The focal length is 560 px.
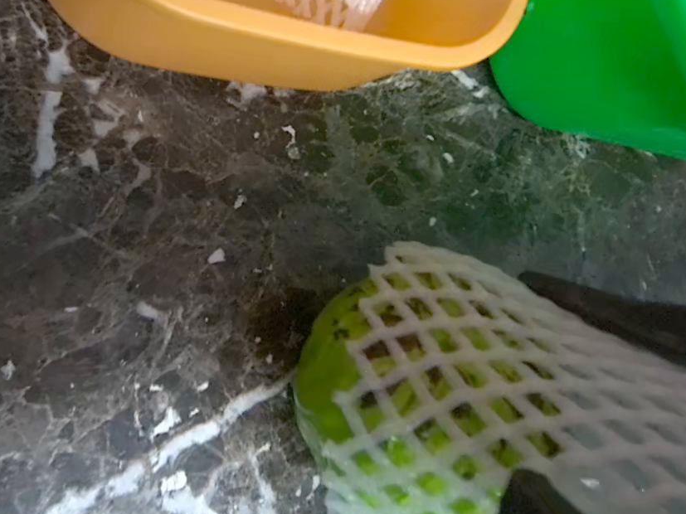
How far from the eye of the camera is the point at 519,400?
152mm

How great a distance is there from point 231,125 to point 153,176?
0.035 metres

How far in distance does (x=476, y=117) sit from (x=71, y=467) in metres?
0.212

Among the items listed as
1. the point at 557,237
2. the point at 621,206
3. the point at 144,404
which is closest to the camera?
the point at 144,404

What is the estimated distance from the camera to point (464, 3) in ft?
0.630

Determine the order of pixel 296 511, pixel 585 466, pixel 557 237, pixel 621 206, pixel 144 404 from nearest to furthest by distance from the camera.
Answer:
pixel 585 466
pixel 144 404
pixel 296 511
pixel 557 237
pixel 621 206

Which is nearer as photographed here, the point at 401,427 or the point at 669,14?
the point at 401,427

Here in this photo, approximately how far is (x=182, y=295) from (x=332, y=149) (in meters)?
0.080

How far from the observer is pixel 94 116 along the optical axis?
0.162m

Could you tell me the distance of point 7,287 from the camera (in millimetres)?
146

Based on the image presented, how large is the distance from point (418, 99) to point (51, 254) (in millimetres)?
163

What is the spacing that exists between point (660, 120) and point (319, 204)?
0.127 m

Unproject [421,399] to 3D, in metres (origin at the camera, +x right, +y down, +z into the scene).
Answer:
(0.018, 0.033, 0.155)

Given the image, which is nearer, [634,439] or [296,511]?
[634,439]

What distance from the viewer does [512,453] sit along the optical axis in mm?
149

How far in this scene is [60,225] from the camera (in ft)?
0.509

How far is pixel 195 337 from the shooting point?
0.180 meters

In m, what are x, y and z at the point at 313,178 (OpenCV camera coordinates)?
(-0.012, -0.028, 0.212)

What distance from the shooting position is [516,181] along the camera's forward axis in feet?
0.917

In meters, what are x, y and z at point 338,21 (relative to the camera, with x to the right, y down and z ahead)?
(-0.003, -0.078, 0.193)

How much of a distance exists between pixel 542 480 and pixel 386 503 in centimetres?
7.0

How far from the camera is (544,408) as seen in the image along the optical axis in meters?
0.154

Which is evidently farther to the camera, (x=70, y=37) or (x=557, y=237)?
(x=557, y=237)
